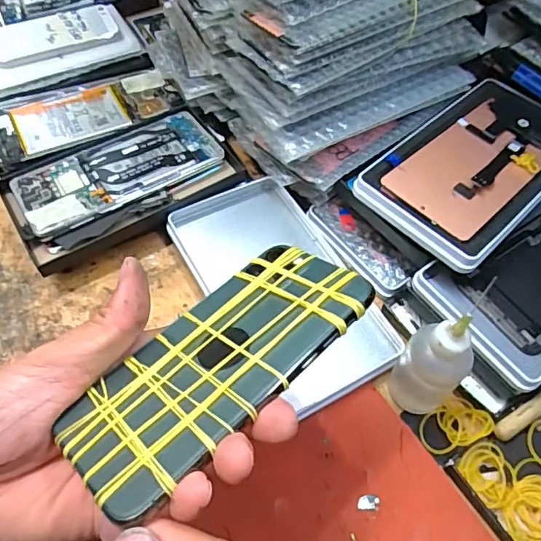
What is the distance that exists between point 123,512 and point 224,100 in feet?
1.156

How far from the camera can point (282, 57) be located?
334 millimetres

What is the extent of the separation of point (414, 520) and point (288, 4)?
0.323 metres

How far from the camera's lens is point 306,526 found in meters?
0.292

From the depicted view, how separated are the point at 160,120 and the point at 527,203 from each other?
30.0cm

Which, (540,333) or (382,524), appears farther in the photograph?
(540,333)

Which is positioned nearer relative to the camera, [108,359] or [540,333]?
[108,359]

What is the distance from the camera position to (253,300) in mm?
241

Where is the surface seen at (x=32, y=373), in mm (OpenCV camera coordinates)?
(-100, 43, 210)

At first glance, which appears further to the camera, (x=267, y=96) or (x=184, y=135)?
(x=184, y=135)

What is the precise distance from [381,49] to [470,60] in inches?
5.63

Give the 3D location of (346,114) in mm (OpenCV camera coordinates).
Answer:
(59, -121, 384)

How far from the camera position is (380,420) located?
32.6 centimetres

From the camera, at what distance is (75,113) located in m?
0.443

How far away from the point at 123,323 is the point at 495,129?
31.6 cm

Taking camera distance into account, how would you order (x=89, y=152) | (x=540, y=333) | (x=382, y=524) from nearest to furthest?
(x=382, y=524), (x=540, y=333), (x=89, y=152)

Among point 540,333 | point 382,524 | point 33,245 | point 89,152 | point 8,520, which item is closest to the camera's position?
point 8,520

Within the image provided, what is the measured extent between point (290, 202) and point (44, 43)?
0.307 meters

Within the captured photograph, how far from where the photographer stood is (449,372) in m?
0.286

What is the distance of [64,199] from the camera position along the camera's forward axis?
378 millimetres

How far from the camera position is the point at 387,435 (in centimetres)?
32.1

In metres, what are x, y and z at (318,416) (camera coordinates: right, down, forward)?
(0.031, 0.093, 0.323)

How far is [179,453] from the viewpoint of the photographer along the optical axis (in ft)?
0.613
